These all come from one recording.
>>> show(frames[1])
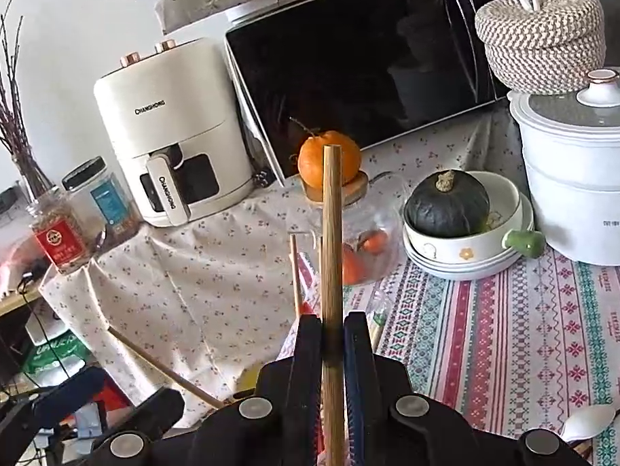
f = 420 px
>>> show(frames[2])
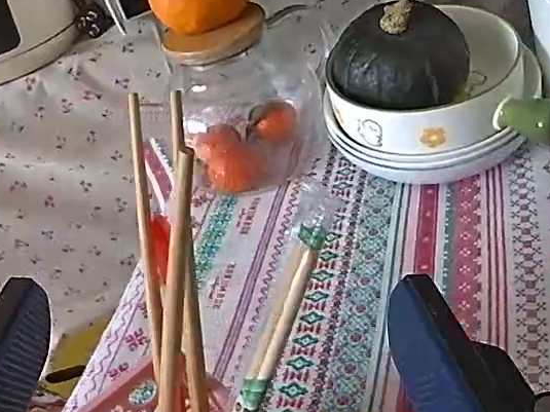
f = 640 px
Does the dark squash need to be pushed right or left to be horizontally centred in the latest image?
Left
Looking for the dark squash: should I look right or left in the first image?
Right
